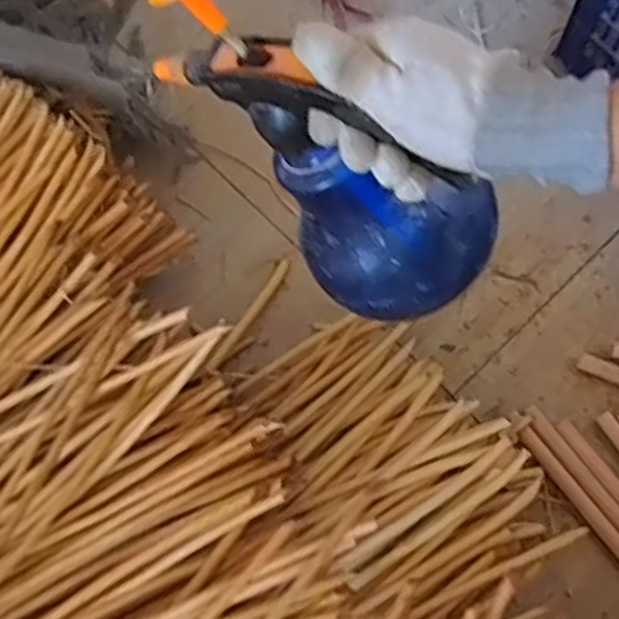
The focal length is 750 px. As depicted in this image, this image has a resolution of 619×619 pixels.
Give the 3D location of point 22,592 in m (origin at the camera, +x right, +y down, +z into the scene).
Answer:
(-0.195, 0.193, 0.514)

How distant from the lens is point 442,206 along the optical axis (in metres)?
0.480

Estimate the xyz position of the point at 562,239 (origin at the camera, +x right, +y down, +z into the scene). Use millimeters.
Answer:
(248, -69, 731)

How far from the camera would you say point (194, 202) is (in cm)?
74.7

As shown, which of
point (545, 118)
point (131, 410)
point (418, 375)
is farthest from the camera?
point (418, 375)

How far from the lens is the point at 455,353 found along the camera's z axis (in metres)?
0.695

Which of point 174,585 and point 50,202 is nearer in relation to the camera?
point 174,585

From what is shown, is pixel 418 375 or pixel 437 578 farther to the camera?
pixel 418 375

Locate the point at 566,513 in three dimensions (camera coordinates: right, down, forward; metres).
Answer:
(0.221, 0.175, 0.641)

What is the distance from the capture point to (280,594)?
1.559 ft

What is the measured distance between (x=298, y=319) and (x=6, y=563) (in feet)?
1.058

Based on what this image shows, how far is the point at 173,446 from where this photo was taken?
1.809 ft

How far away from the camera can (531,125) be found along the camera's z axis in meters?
0.338

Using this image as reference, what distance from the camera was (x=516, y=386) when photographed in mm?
686

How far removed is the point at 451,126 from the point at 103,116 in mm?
396

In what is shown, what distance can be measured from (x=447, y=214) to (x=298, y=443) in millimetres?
247

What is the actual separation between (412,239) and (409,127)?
0.131m

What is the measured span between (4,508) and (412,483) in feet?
0.947

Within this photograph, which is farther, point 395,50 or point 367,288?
point 367,288

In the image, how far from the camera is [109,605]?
0.502m

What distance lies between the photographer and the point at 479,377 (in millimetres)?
689

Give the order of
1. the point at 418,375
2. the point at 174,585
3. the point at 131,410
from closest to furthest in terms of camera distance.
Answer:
the point at 174,585
the point at 131,410
the point at 418,375

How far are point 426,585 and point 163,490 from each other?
20.9cm
